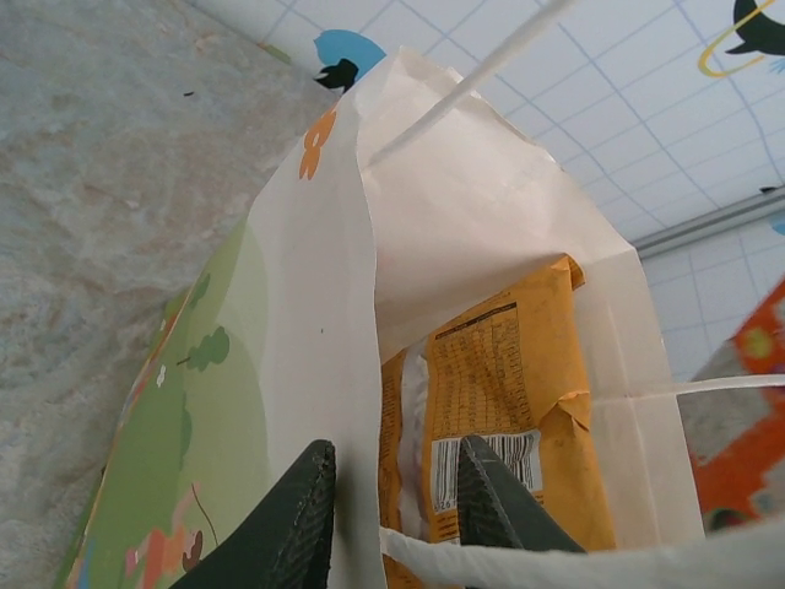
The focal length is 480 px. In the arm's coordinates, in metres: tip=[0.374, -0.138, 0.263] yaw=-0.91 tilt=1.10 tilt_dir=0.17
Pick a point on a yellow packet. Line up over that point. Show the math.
Yellow packet: pixel (503, 393)
Spot straight below the gripper: (92, 494)
Offset right in the image ≈ 0.095 m
Offset up in the image ≈ 0.034 m
Image right, in the arm's axes = (cos(yaw), sin(yaw)) = (cos(-0.91), sin(-0.91)) = (0.614, -0.790)
Image up, in the arm's axes = (-sin(yaw), cos(yaw)) = (0.790, 0.614)
Move = offset right × image right + offset up × image up = 0.095 × (0.614, -0.790) + 0.034 × (0.790, 0.614) = (0.085, -0.054) m
New position = tip + move = (0.374, -0.138) + (0.085, -0.054) = (0.459, -0.192) m
Length of the move = √(0.085² + (-0.054)²) = 0.101 m
Lined up already (within 0.02 m)? 0.101 ≥ 0.02, so no
